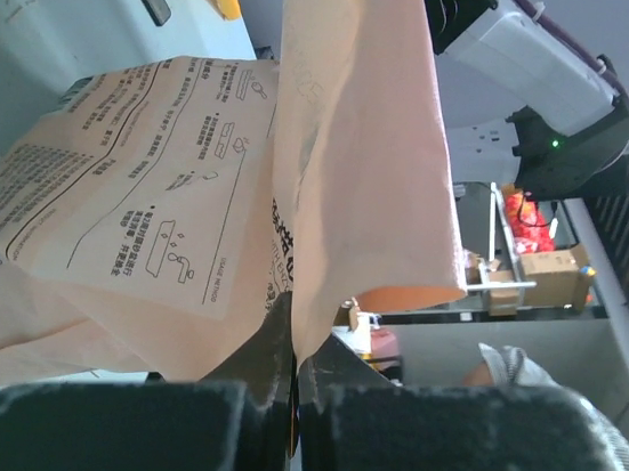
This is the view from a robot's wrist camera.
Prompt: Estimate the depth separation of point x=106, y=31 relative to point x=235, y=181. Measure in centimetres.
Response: 15.3 cm

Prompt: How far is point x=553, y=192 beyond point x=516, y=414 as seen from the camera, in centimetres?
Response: 48.5 cm

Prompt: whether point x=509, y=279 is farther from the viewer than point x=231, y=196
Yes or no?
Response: yes

